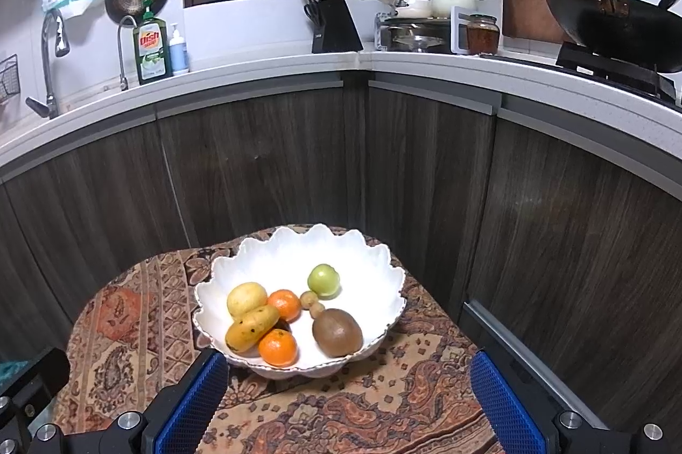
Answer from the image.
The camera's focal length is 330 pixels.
For the kiwi at (336, 332), the width is 5 centimeters.
The depth of the kiwi at (336, 332) is 38 centimeters.
The distance from the camera to the white scalloped bowl comes out to 53 centimeters.
The z-distance from the camera to the green fruit at (324, 278) is 47 centimeters.
